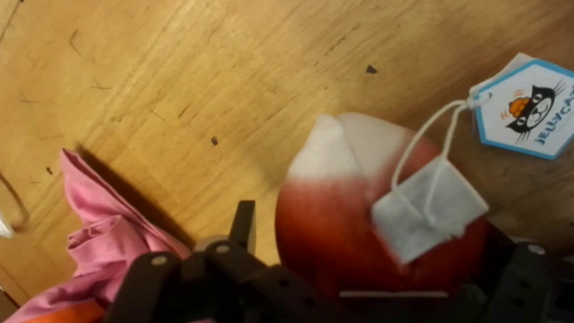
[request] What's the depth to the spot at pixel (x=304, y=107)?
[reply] ~177 mm
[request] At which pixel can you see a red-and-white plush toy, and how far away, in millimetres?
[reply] (x=332, y=216), 120 mm
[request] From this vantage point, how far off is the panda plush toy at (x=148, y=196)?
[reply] Not in view
